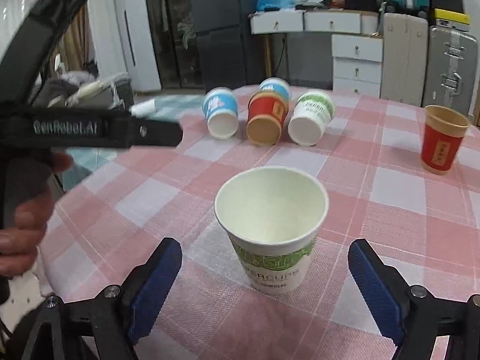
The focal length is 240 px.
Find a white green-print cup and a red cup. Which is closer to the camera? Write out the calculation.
White green-print cup: at (272, 210), depth ≈ 18.5 cm
Red cup: at (447, 126), depth ≈ 23.9 cm
Compare the depths: 18.5 < 23.9
Closer: white green-print cup
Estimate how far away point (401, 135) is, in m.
0.387
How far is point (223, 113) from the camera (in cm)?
39.1
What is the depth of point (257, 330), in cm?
15.8
